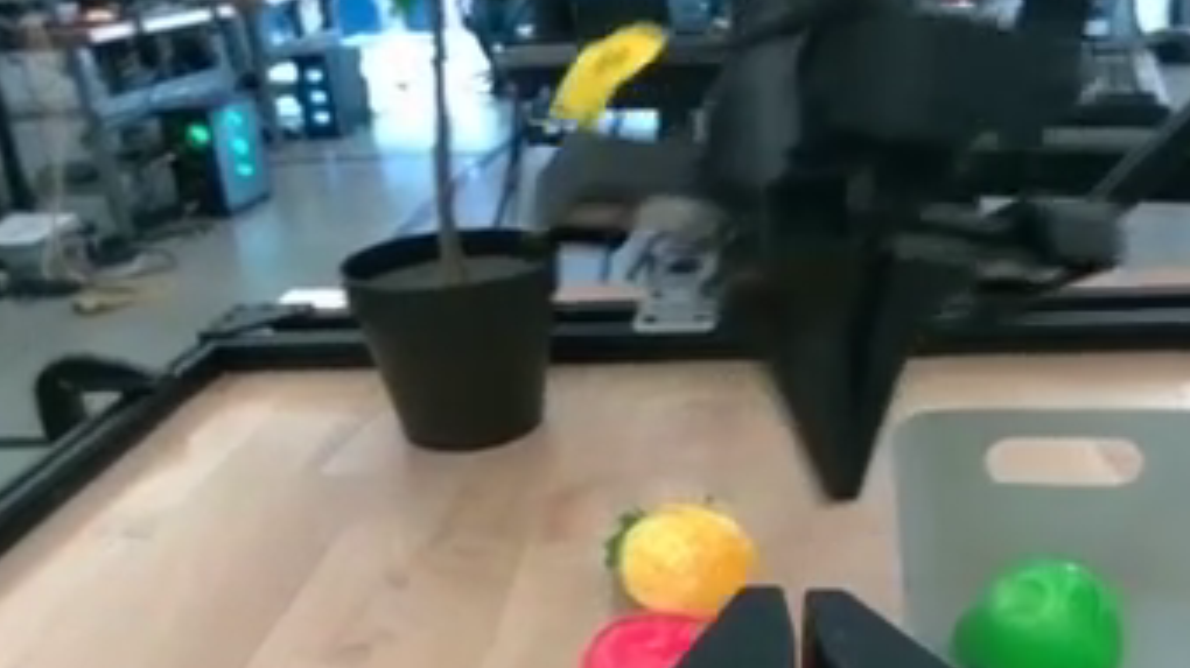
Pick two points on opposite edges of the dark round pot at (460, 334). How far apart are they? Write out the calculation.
Real size ~ 9.4 cm
Edge pixels: (369, 340), (547, 340)
Size in pixels = 547 - 369 = 178 px
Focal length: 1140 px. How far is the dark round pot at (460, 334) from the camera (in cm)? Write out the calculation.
Depth = focal length * real size / size in pixels = 1140 * 9.4 / 178 = 60.2 cm
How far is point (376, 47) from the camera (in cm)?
565.1
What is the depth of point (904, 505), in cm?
44.2
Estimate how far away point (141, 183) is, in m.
4.580
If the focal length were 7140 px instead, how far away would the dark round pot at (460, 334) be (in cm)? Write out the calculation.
Depth = focal length * real size / size in pixels = 7140 * 9.4 / 178 = 377.1 cm
